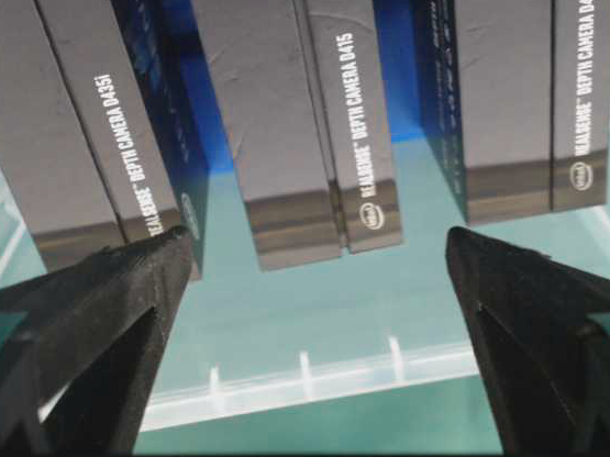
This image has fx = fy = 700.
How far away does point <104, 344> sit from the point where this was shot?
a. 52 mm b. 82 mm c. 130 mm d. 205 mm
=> c.
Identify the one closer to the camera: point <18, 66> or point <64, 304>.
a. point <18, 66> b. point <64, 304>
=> b.
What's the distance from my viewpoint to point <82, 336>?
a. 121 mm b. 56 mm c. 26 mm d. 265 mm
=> a.
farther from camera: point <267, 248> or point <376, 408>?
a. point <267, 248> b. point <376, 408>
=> b.
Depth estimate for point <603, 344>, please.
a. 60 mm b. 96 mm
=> b.
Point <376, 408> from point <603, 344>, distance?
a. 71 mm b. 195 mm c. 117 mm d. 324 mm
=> d.
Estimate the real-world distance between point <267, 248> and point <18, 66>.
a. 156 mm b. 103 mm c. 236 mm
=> b.
